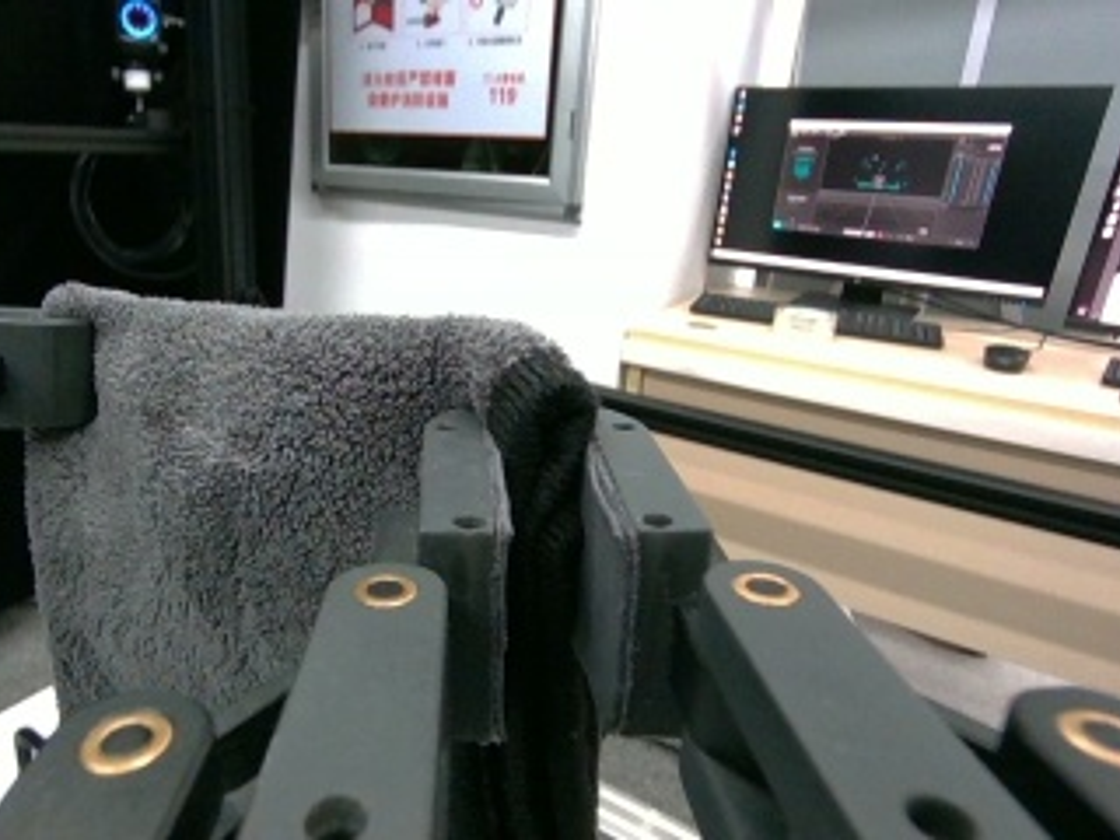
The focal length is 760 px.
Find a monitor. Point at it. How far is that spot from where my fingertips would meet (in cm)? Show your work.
Where the fingertips would meet: at (520, 463), depth ≈ 11.2 cm
Monitor: at (890, 183), depth ≈ 142.3 cm
Ahead = object depth − fingertip depth = 142.3 − 11.2 = 131.1 cm
Right of the fingertips ≈ 80.1 cm
Down from the fingertips ≈ -45.0 cm
Straight-line distance = √(ahead² + right² + down²) = √(131.1² + 80.1² + (-45.0)²) = 160.1 cm
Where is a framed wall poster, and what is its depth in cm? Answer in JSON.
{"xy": [453, 78], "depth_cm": 139.4}
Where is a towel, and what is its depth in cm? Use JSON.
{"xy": [211, 498], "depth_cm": 14.5}
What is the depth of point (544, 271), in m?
1.39
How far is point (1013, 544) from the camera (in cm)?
112.3
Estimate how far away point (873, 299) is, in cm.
157.0
